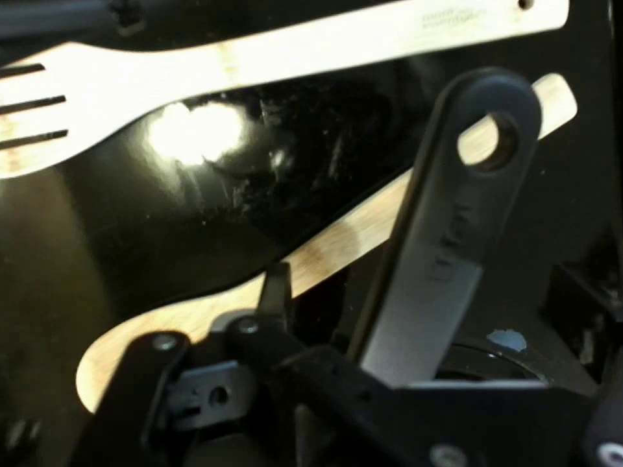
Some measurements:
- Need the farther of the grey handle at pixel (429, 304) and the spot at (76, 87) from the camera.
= spot at (76, 87)
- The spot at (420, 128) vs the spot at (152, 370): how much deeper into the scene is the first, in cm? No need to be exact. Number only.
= 14
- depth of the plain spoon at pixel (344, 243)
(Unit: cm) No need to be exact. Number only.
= 24
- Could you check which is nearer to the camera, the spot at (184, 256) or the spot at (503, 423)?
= spot at (503, 423)
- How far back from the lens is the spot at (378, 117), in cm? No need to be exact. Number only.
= 23
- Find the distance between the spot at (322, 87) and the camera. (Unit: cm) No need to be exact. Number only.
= 23
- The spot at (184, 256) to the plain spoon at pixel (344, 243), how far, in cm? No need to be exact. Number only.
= 8
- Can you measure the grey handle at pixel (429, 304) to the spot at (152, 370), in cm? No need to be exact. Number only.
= 10
